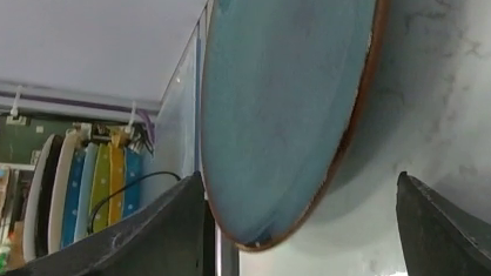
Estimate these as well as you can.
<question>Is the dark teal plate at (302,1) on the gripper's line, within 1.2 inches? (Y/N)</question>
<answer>Y.</answer>
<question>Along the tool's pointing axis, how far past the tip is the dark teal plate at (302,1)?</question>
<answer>126 millimeters.</answer>
